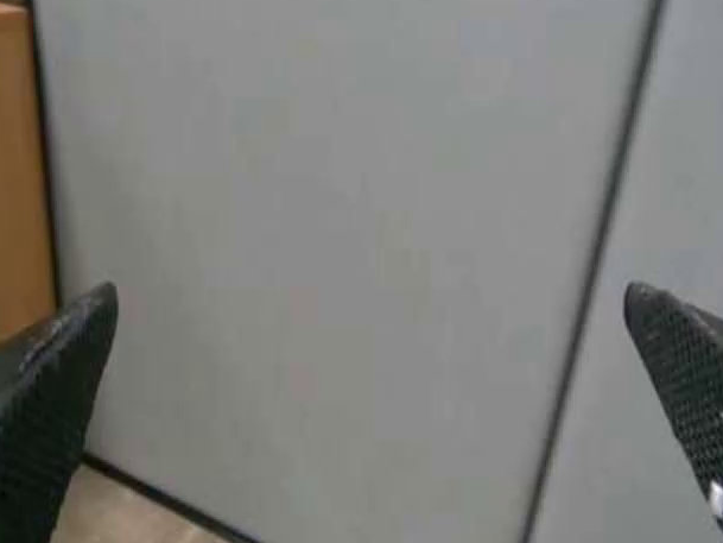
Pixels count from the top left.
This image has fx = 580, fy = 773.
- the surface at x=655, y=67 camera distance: 428 mm
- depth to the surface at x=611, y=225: 472 mm
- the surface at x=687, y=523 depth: 536 mm
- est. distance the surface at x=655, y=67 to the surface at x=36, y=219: 611 mm
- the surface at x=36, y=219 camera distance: 629 mm
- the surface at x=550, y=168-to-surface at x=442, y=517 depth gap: 152 mm
